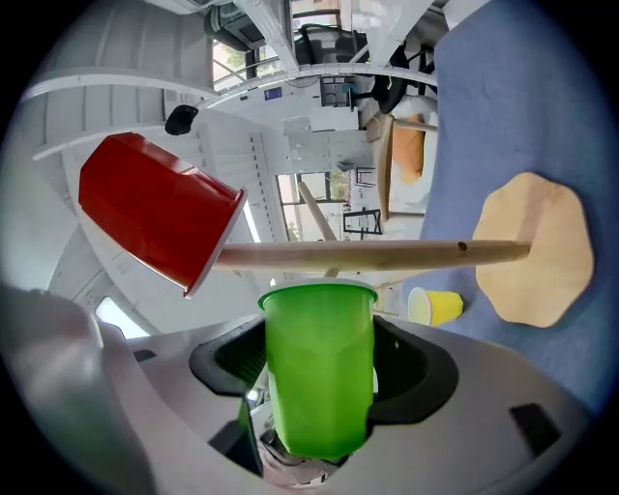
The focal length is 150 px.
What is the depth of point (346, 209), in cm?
394.1
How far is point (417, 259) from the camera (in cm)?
8.2
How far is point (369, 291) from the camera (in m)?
0.09
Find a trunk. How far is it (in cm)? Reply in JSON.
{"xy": [386, 252], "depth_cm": 8.4}
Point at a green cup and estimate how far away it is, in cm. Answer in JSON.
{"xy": [318, 372], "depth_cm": 6.5}
